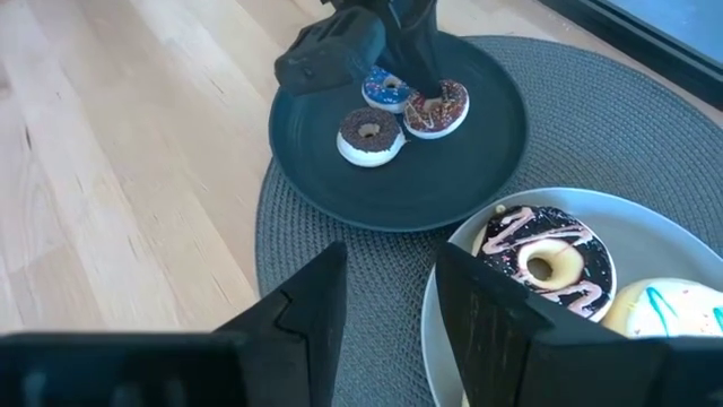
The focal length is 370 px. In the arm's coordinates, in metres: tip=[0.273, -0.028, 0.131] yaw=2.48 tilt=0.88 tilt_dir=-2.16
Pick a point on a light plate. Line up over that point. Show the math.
Light plate: pixel (434, 330)
Where the gripper would land: (397, 342)
Offset right in the picture ~ 0.022 m
Offset up in the picture ~ 0.003 m
Picture right, in the arm's axes = (cos(yaw), sin(yaw)) = (cos(2.48), sin(2.48)) = (-0.789, 0.614)
Picture up, in the arm's axes = (-sin(yaw), cos(yaw)) = (-0.614, -0.789)
Move = offset right * picture right + offset up * picture up = 0.022 * (-0.789, 0.614) + 0.003 * (-0.614, -0.789) = (-0.019, 0.011) m
New position = tip + move = (0.273, -0.028) + (-0.019, 0.011) = (0.254, -0.017) m
Distance to move = sqrt((-0.019)**2 + 0.011**2) = 0.022 m
Lined up before moving (within 0.02 m)? 0.022 >= 0.02, so no
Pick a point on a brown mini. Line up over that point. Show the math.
Brown mini: pixel (369, 135)
Where the gripper would land: (397, 342)
Offset right in the picture ~ -0.014 m
Offset up in the picture ~ 0.146 m
Picture right, in the arm's axes = (cos(yaw), sin(yaw)) = (cos(2.48), sin(2.48)) = (-0.789, 0.614)
Picture up, in the arm's axes = (-sin(yaw), cos(yaw)) = (-0.614, -0.789)
Move = offset right * picture right + offset up * picture up = -0.014 * (-0.789, 0.614) + 0.146 * (-0.614, -0.789) = (-0.079, -0.124) m
New position = tip + move = (0.273, -0.028) + (-0.079, -0.124) = (0.194, -0.152) m
Distance to move = sqrt((-0.079)**2 + (-0.124)**2) = 0.147 m
Lined up before moving (within 0.02 m)? 0.147 >= 0.02, so no
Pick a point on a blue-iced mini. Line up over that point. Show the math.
Blue-iced mini: pixel (384, 86)
Where the gripper would land: (397, 342)
Offset right in the picture ~ -0.001 m
Offset up in the picture ~ 0.195 m
Picture right, in the arm's axes = (cos(yaw), sin(yaw)) = (cos(2.48), sin(2.48)) = (-0.789, 0.614)
Picture up, in the arm's axes = (-sin(yaw), cos(yaw)) = (-0.614, -0.789)
Move = offset right * picture right + offset up * picture up = -0.001 * (-0.789, 0.614) + 0.195 * (-0.614, -0.789) = (-0.119, -0.154) m
New position = tip + move = (0.273, -0.028) + (-0.119, -0.154) = (0.154, -0.182) m
Distance to move = sqrt((-0.119)**2 + (-0.154)**2) = 0.195 m
Lined up before moving (within 0.02 m)? 0.195 >= 0.02, so no
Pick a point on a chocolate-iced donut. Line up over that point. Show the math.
Chocolate-iced donut: pixel (545, 262)
Where the gripper would land: (397, 342)
Offset right in the picture ~ 0.096 m
Offset up in the picture ~ 0.043 m
Picture right, in the arm's axes = (cos(yaw), sin(yaw)) = (cos(2.48), sin(2.48)) = (-0.789, 0.614)
Picture up, in the arm's axes = (-sin(yaw), cos(yaw)) = (-0.614, -0.789)
Move = offset right * picture right + offset up * picture up = 0.096 * (-0.789, 0.614) + 0.043 * (-0.614, -0.789) = (-0.102, 0.025) m
New position = tip + move = (0.273, -0.028) + (-0.102, 0.025) = (0.171, -0.003) m
Distance to move = sqrt((-0.102)**2 + 0.025**2) = 0.105 m
Lined up before moving (within 0.02 m)? 0.105 >= 0.02, so no
